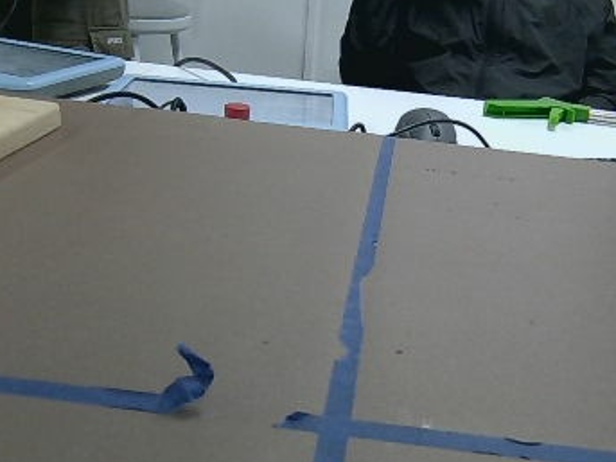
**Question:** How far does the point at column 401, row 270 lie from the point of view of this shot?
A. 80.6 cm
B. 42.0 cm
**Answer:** B. 42.0 cm

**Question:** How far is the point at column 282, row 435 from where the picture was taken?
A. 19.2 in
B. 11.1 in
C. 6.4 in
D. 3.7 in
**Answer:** B. 11.1 in

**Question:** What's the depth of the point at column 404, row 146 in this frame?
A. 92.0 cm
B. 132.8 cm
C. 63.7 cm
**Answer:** C. 63.7 cm

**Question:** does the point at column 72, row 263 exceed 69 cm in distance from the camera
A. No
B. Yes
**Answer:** A. No

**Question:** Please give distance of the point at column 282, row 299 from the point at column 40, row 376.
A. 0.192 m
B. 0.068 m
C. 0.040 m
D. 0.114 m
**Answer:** D. 0.114 m

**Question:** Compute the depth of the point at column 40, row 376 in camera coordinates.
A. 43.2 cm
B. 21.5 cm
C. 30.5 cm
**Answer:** C. 30.5 cm

